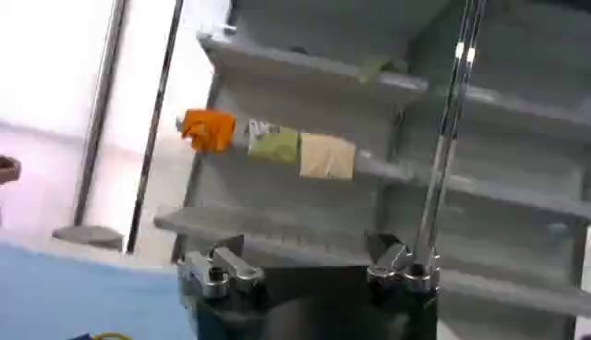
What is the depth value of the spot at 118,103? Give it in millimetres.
1553
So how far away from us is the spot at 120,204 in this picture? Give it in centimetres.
161.9
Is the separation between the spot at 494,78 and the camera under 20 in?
no
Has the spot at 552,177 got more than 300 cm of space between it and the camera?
no
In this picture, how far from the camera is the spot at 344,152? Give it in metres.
1.113
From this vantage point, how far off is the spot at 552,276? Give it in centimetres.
123.8
